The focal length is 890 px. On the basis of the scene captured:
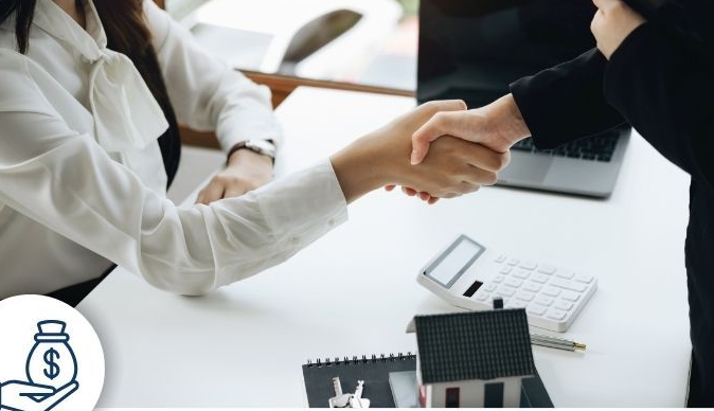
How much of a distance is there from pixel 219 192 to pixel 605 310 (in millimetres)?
562

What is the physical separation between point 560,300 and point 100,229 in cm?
54

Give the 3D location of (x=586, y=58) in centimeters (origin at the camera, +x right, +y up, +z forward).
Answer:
(26, 17, 102)

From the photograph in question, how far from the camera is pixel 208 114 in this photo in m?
1.55

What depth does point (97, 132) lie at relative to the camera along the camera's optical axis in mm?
1158

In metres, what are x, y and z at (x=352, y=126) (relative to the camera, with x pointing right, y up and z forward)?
(-0.01, 0.14, 1.55)

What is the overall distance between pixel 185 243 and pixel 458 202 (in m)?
0.43

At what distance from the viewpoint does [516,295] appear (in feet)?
3.43

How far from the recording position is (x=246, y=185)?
1294mm

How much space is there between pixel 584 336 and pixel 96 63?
0.71 meters

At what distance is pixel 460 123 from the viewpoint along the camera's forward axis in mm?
1114

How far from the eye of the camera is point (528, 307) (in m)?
1.02

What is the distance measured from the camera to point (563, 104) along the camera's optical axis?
1032 millimetres

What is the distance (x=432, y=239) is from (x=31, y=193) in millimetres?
516

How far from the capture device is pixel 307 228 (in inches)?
43.6

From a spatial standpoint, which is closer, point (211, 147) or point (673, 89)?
point (673, 89)

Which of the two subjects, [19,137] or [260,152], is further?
[260,152]

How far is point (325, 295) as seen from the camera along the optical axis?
1.09 metres

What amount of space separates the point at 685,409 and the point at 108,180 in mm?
680

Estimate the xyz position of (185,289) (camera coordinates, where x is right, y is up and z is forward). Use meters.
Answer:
(-0.20, -0.10, 1.06)

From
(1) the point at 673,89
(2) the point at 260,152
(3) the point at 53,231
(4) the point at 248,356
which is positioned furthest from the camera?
(2) the point at 260,152

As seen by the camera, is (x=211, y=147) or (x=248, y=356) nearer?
(x=248, y=356)

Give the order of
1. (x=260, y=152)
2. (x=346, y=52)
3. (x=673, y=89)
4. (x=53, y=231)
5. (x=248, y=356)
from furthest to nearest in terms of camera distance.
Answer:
(x=346, y=52) → (x=260, y=152) → (x=53, y=231) → (x=248, y=356) → (x=673, y=89)
